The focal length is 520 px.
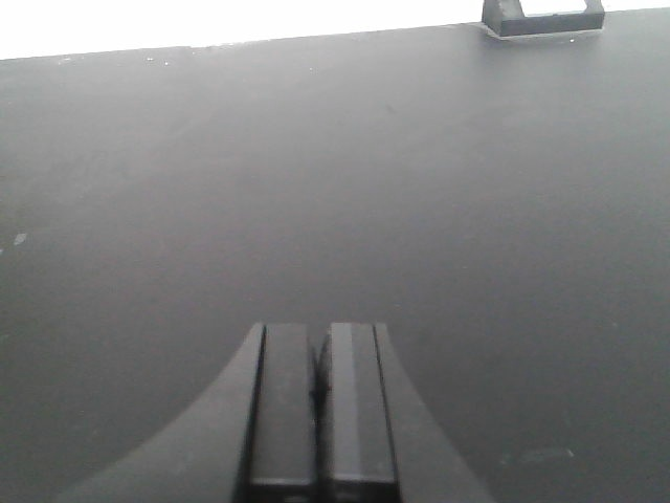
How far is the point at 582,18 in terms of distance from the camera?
0.74 metres

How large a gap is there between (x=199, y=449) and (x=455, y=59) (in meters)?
0.68

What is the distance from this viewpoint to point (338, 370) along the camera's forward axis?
97 millimetres

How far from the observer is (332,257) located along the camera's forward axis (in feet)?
1.16

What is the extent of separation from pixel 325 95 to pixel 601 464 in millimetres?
466

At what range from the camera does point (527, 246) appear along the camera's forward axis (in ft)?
1.14

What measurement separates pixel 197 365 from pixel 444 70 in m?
0.50

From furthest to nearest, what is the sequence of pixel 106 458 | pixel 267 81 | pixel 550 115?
1. pixel 267 81
2. pixel 550 115
3. pixel 106 458

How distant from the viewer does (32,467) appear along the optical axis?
237mm

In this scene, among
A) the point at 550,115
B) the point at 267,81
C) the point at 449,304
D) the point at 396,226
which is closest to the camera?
the point at 449,304

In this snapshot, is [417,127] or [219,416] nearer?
[219,416]

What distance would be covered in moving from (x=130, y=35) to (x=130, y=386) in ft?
2.39

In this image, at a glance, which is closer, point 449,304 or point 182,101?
point 449,304

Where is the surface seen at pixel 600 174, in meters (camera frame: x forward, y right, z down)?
(0.417, 0.222, -0.043)

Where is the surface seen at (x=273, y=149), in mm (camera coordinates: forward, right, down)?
(498, -47, -76)

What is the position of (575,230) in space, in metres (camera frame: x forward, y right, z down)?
(0.359, 0.174, 0.002)

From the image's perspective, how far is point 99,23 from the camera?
0.83 metres

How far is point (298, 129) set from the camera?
534 millimetres

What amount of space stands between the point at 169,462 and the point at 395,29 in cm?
86.8

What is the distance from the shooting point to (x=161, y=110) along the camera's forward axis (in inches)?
23.62

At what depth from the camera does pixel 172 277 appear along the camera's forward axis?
1.139 feet

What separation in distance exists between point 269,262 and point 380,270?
0.249 ft

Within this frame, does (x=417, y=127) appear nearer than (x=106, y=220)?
No
